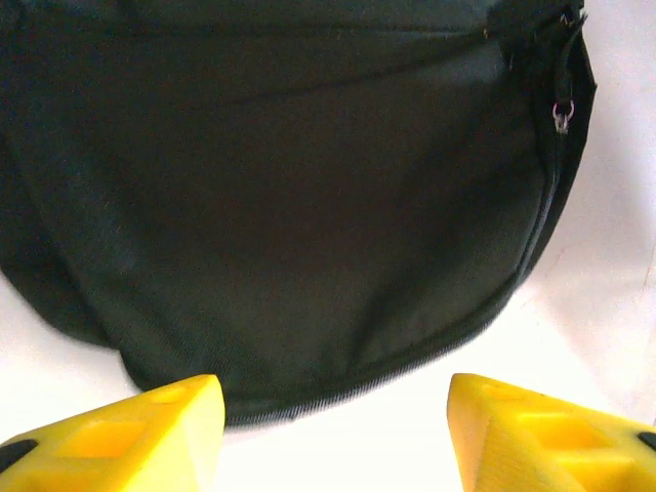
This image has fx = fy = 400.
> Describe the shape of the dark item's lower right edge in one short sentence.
It curves round in a smooth, rounded arc.
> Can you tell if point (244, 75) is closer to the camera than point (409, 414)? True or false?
True
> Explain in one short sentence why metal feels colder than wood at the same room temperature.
Metal conducts heat away from your skin faster than wood does.
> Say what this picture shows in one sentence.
A black fabric item with a zipper, likely a bag, lies on a pale surface, with two yellow gripper fingers at the bottom of the view.
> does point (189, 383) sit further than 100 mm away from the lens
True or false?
False
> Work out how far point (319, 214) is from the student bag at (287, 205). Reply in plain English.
Taking depth into account, point (319, 214) and the student bag at (287, 205) are 16 mm apart.
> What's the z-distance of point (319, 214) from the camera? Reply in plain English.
Point (319, 214) sits 192 mm from the camera.
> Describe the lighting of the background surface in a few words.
Very bright and overexposed.
